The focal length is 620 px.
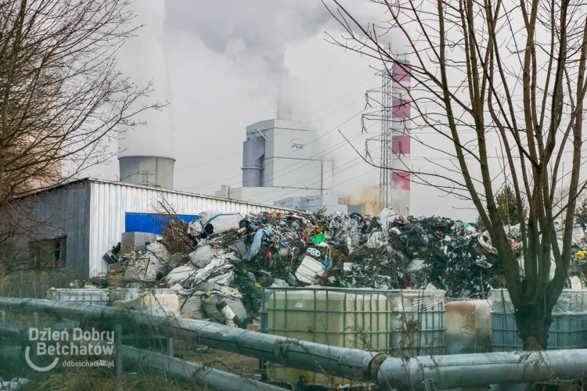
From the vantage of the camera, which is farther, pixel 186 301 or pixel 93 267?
pixel 93 267

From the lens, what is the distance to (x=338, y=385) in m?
3.41

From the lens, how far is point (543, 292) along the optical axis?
313 centimetres

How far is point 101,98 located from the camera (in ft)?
23.5

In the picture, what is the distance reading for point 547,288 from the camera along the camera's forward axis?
3.19 metres

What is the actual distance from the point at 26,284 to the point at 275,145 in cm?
4672

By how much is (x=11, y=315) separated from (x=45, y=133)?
296 centimetres

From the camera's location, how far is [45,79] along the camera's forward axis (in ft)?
24.8

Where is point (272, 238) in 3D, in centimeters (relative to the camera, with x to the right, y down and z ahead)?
(-42, 87, 1273)

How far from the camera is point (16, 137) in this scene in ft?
23.7

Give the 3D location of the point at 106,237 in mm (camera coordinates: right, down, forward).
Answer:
(-5878, 1319, 19672)

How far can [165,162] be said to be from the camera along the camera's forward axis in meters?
38.6

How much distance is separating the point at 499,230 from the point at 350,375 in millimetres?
1198

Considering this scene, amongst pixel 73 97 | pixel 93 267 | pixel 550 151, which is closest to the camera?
pixel 550 151

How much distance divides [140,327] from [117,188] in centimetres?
1711

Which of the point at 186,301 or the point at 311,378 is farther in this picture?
the point at 186,301

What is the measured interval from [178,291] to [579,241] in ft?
27.5

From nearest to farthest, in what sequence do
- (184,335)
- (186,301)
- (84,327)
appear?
(184,335) < (84,327) < (186,301)

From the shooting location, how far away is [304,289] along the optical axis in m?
4.75

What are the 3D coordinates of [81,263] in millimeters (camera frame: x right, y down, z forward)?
(-6460, 2090, 19062)

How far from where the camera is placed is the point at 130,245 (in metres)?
18.3

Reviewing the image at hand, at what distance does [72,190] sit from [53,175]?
468 inches

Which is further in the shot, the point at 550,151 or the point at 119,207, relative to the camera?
the point at 119,207
